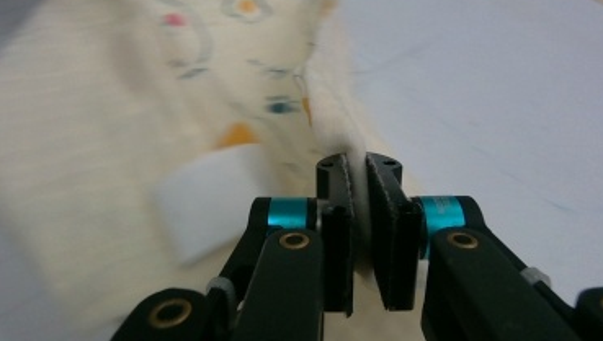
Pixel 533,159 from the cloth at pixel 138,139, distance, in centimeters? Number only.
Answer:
19.2
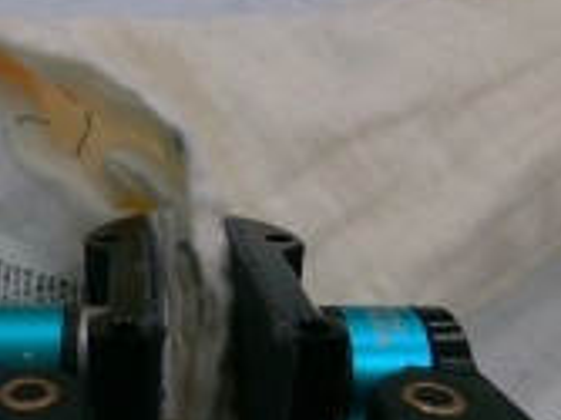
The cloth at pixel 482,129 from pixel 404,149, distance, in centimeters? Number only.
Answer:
2.2
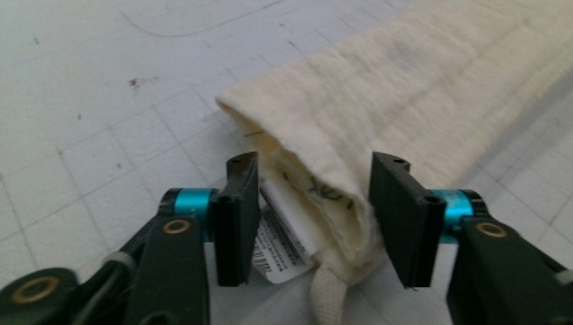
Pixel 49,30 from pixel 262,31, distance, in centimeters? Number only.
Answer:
10.8
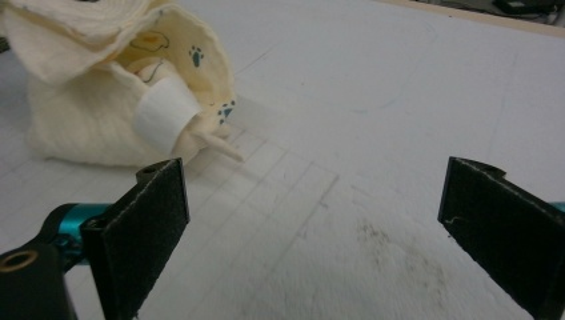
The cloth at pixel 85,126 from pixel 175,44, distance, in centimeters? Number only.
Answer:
7.6
